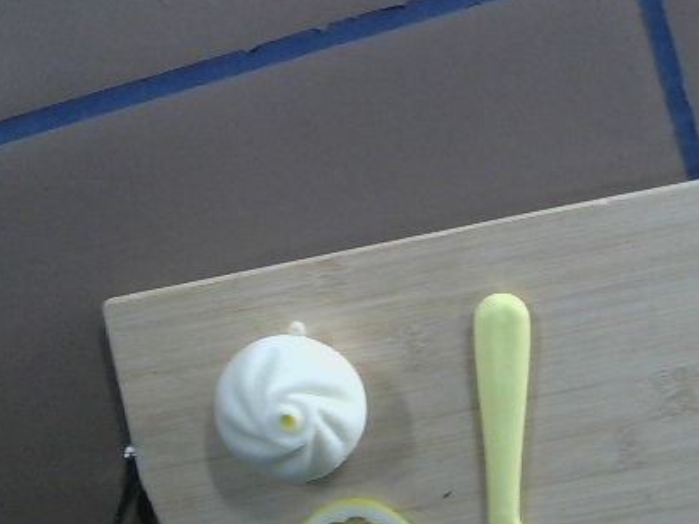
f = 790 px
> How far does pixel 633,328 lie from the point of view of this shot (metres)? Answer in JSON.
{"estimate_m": 0.328}
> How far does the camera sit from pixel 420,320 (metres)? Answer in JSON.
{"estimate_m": 0.329}
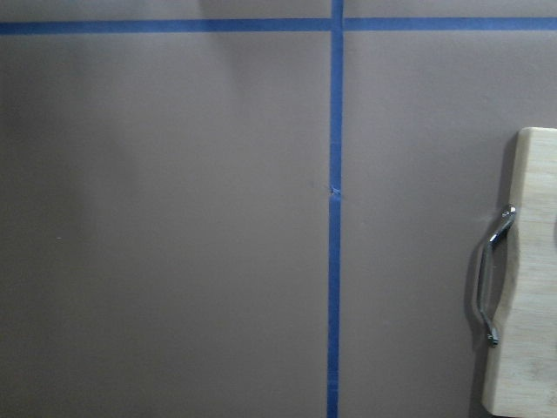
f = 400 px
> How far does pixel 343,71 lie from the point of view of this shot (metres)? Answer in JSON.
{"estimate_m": 0.330}
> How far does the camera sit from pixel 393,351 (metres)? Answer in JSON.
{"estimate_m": 0.351}
